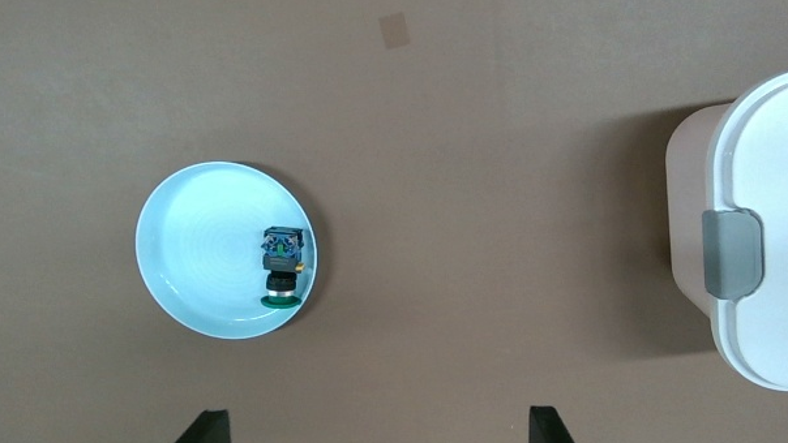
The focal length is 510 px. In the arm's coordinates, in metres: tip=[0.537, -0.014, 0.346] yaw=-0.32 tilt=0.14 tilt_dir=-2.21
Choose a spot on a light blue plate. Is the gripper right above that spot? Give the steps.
Light blue plate: at (189, 267)
Going straight down, the gripper lands at: (419, 211)
Offset right in the picture ≈ -0.244 m
Offset up in the picture ≈ -0.056 m
Picture right, in the arm's axes = (cos(yaw), sin(yaw)) = (cos(-0.32), sin(-0.32)) = (0.949, -0.315)
Picture up, in the arm's axes = (-sin(yaw), cos(yaw)) = (0.315, 0.949)
Move = offset right × picture right + offset up × picture up = -0.244 × (0.949, -0.315) + (-0.056) × (0.315, 0.949) = (-0.249, 0.024) m
Target = tip + move = (0.537, -0.014) + (-0.249, 0.024) = (0.288, 0.010) m
Distance to move = √((-0.249)² + 0.024²) = 0.250 m
Lined up (within 0.02 m)? 0.250 ≥ 0.02, so no
